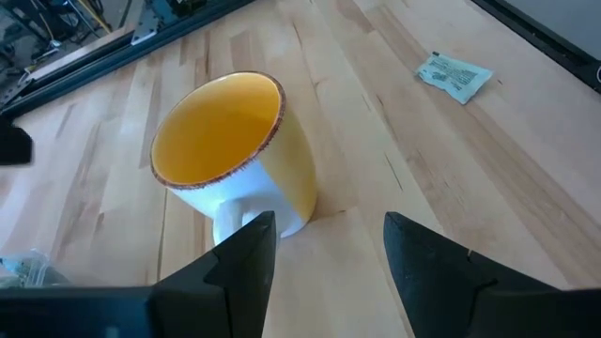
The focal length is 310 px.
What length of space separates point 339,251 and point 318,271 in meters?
0.020

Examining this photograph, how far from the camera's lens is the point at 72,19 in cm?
296.1

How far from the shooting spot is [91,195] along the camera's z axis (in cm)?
34.8

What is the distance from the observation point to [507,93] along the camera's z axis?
23.8 cm

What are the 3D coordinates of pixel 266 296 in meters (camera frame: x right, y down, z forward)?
(-0.011, 0.037, 0.090)

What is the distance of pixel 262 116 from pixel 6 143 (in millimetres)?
165

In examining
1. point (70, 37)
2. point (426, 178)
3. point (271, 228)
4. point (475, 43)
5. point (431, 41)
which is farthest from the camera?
point (70, 37)

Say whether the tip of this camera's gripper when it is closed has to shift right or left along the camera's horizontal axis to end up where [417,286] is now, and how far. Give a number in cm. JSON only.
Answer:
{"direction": "right", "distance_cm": 2.0}

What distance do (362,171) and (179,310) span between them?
21.4 cm

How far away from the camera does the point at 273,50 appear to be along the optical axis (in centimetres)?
39.0

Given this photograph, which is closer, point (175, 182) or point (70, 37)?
point (175, 182)

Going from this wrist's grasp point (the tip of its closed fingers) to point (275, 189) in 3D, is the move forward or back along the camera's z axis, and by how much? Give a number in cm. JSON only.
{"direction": "forward", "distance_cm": 5.8}

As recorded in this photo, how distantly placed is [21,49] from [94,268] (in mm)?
4149

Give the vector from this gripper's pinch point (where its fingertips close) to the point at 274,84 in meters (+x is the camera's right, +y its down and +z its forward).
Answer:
(-0.026, -0.069, 0.064)

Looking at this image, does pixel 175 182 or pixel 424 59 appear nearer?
pixel 175 182

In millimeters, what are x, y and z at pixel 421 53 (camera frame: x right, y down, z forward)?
(115, -115, 295)

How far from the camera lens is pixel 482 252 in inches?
7.19

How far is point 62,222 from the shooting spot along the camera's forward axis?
0.340m

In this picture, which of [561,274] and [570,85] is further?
[570,85]

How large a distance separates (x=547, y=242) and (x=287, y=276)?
161mm

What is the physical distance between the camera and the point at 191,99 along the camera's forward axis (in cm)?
19.5

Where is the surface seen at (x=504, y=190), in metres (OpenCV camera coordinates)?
(0.132, 0.012, 0.198)

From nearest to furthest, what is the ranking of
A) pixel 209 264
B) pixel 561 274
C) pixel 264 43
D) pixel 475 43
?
1. pixel 209 264
2. pixel 561 274
3. pixel 475 43
4. pixel 264 43

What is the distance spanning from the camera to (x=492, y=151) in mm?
216

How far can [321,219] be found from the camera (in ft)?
0.762

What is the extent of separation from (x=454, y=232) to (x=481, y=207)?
2.5 cm

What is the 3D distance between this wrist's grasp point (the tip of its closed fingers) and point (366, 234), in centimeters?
11.2
